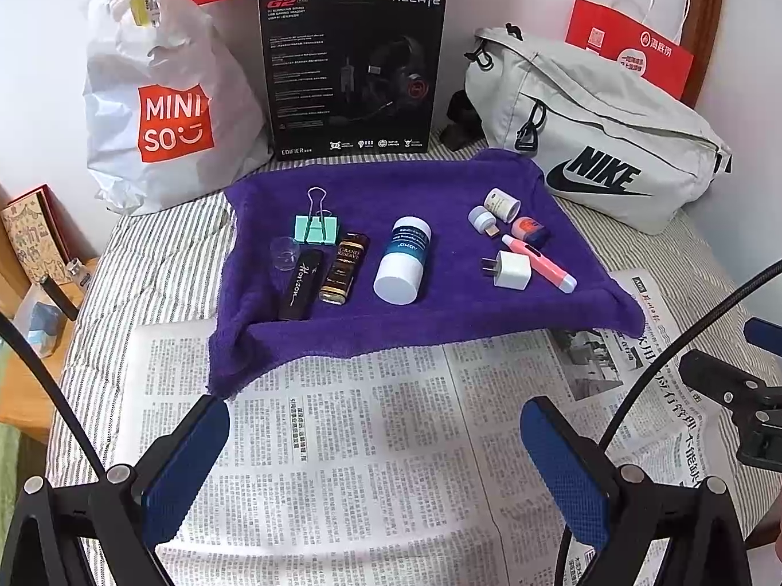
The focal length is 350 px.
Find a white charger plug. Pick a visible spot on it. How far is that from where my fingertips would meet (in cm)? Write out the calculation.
Where the fingertips would meet: pixel (374, 389), depth ~ 13.1 cm
White charger plug: pixel (512, 270), depth ~ 29.2 cm
Forward = object depth - fingertip depth = 29.2 - 13.1 = 16.1 cm
Right of the fingertips ~ 12.1 cm
Down from the fingertips ~ -5.9 cm
Straight-line distance = sqrt(forward**2 + right**2 + down**2) = sqrt(16.1**2 + 12.1**2 + (-5.9)**2) = 21.0 cm
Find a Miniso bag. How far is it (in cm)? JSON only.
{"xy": [163, 101], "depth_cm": 26.9}
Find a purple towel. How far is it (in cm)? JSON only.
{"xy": [438, 313], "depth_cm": 25.2}
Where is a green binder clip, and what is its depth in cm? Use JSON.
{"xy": [316, 228], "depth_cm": 33.4}
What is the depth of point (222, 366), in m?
0.22
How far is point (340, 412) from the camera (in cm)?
24.3
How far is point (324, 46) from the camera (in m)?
0.32
